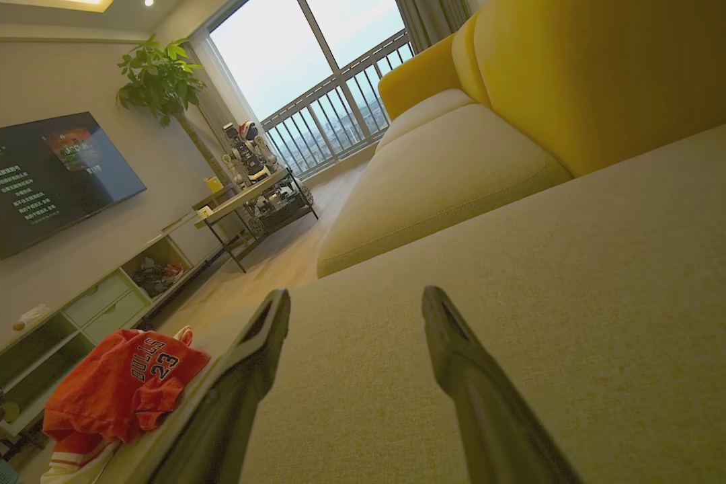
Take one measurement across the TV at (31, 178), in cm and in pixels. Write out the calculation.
Actual span ≈ 78.3 cm
Opposite edges: (6, 126), (58, 232)
Span in pixels = √((58 − 6)² + (232 − 126)²) = 118 px
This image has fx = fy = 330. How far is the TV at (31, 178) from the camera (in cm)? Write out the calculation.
Depth = focal length × actual span ÷ span in pixels = 330 × 78.3 ÷ 118 = 219.0 cm
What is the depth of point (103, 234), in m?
2.49
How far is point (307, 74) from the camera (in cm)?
384.5
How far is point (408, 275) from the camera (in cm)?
41.1
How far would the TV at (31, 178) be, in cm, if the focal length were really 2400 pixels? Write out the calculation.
Depth = focal length × actual span ÷ span in pixels = 2400 × 78.3 ÷ 118 = 1592.5 cm
